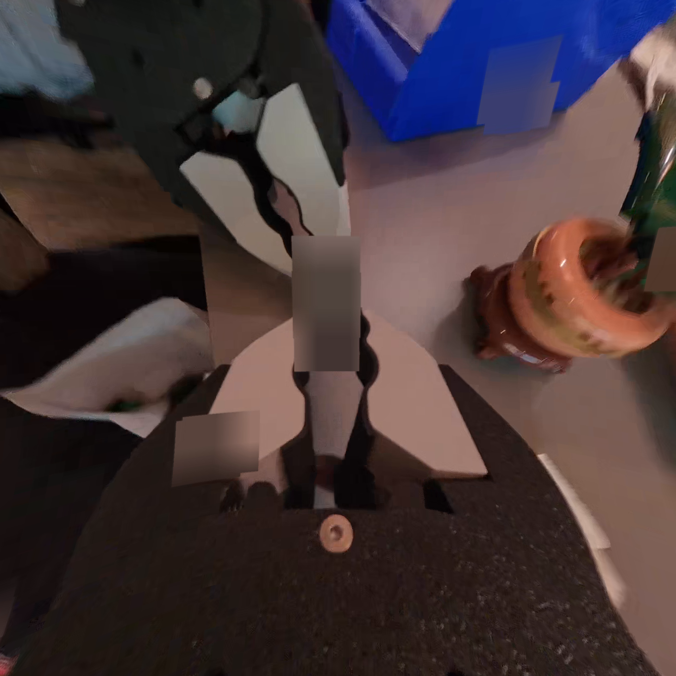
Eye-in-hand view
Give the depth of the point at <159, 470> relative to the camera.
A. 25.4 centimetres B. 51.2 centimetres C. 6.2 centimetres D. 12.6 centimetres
C
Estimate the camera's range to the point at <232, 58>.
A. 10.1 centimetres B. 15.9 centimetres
A
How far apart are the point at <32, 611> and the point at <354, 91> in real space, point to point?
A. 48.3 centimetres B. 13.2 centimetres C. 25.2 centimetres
A
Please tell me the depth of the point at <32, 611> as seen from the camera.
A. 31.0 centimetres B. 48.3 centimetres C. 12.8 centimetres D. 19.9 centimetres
D
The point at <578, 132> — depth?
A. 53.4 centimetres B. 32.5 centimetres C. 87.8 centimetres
B
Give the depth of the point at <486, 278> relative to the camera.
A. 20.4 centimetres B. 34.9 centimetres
A
